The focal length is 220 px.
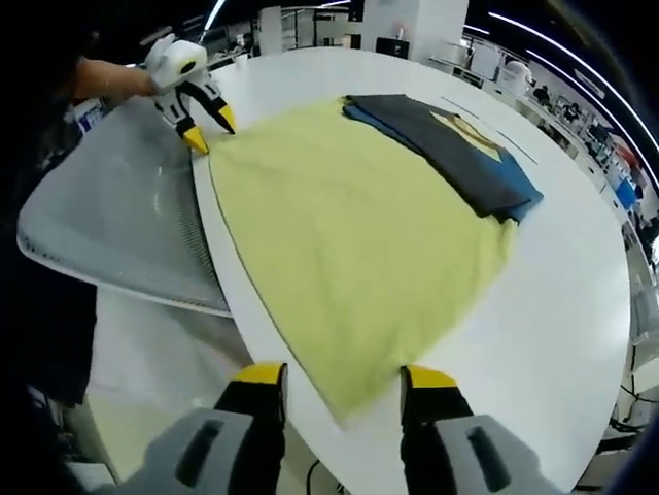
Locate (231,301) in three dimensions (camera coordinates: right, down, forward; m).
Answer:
(-0.079, 0.027, 0.142)

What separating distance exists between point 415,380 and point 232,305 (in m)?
0.127

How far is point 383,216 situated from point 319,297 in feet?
0.282

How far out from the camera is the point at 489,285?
149mm

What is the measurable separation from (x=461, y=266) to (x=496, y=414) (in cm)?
12.4

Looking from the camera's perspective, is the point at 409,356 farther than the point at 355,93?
No

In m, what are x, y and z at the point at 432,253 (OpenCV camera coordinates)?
(0.073, -0.009, 0.160)

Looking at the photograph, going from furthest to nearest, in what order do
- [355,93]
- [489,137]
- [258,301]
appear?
[355,93] → [489,137] → [258,301]

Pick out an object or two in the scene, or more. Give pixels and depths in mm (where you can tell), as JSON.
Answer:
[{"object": "yellow garment", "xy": [350, 236], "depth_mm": 165}, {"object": "chair", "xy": [112, 227]}]

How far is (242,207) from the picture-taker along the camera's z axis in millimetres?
181

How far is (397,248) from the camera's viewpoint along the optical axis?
16.1 cm

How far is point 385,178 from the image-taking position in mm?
199

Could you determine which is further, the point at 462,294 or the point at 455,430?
the point at 462,294

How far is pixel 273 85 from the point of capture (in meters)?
0.395

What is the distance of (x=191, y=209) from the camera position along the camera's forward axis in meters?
0.191

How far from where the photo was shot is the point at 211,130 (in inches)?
10.85

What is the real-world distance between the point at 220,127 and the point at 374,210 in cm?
31.6

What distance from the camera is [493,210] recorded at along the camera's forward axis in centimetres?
18.1
